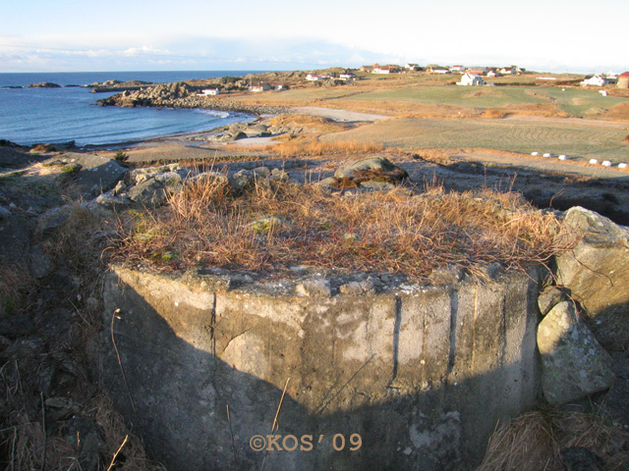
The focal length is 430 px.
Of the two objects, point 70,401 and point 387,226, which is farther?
point 387,226

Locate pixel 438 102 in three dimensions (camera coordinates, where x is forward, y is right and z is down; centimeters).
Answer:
(4734, 1363, -1460)

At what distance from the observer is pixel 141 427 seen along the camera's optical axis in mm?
3770

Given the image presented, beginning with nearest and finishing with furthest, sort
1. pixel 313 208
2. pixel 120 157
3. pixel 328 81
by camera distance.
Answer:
1. pixel 313 208
2. pixel 120 157
3. pixel 328 81

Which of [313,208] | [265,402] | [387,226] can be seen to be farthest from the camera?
[313,208]

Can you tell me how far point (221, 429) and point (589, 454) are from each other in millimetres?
2857

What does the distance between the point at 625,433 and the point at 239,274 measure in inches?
143

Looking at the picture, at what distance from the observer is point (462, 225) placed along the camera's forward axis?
16.4 ft

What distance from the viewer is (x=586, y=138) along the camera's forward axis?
22766mm

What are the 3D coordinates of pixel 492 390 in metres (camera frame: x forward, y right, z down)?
(3.70, 1.53, 1.33)

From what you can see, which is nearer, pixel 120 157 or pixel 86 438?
pixel 86 438

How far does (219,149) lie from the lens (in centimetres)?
2209

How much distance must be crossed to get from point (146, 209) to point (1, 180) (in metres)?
4.35

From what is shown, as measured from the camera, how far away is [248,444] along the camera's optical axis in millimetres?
3486

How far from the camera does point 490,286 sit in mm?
3605

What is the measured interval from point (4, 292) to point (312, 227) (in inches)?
126

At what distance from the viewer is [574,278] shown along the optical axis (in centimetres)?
423

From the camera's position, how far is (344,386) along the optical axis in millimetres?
3418

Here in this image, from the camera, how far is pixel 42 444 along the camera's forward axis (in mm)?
3436

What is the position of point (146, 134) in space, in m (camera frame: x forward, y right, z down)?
(34.34, -13.32, -8.01)

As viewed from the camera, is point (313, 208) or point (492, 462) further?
point (313, 208)

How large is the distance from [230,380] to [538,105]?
45389mm

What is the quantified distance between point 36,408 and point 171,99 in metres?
68.1
